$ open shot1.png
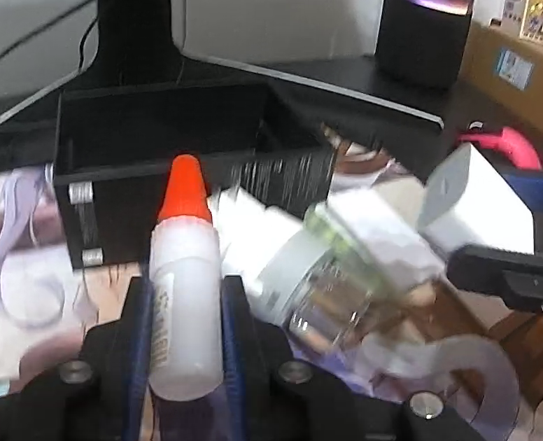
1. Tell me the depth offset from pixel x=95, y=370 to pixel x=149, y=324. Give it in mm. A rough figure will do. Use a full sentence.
The depth gap between pixel x=95, y=370 and the farther pixel x=149, y=324 is 23mm.
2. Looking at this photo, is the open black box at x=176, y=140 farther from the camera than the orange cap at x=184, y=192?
Yes.
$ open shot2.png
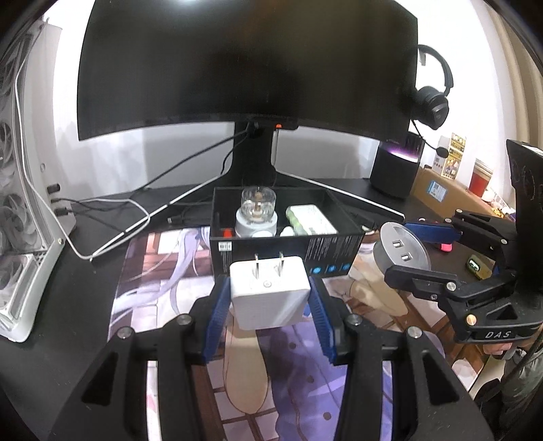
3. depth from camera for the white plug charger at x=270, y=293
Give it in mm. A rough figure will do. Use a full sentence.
The distance between the lens and the white plug charger at x=270, y=293 is 107mm.
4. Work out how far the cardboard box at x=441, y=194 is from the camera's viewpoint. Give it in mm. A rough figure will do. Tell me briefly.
The depth of the cardboard box at x=441, y=194 is 467mm.
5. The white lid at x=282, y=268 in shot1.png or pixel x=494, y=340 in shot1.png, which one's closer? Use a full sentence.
In the depth comparison of pixel x=494, y=340 in shot1.png and the white lid at x=282, y=268 in shot1.png, the closer one is the white lid at x=282, y=268 in shot1.png.
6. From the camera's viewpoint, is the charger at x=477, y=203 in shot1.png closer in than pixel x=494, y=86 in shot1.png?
Yes.
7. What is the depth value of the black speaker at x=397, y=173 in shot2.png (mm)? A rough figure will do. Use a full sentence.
The camera is separated from the black speaker at x=397, y=173 in shot2.png by 483mm.
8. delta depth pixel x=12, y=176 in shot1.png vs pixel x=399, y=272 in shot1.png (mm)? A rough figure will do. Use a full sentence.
The front-to-back separation from pixel x=399, y=272 in shot1.png back to pixel x=12, y=176 in shot1.png is 83mm.
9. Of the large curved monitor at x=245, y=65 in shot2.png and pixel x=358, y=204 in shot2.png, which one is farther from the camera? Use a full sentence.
Between pixel x=358, y=204 in shot2.png and the large curved monitor at x=245, y=65 in shot2.png, the more distant from the lens is pixel x=358, y=204 in shot2.png.
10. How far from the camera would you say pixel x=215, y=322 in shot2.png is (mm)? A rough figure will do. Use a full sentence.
In camera coordinates, pixel x=215, y=322 in shot2.png has a depth of 84mm.
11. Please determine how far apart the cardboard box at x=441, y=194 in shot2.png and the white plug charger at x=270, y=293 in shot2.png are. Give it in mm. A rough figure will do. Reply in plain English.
Straight-line distance, the cardboard box at x=441, y=194 in shot2.png to the white plug charger at x=270, y=293 in shot2.png: 646mm.
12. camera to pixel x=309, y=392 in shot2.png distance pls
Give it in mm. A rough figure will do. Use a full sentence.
The distance from the camera to pixel x=309, y=392 in shot2.png is 139mm.
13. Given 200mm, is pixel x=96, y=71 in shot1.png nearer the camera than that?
No.
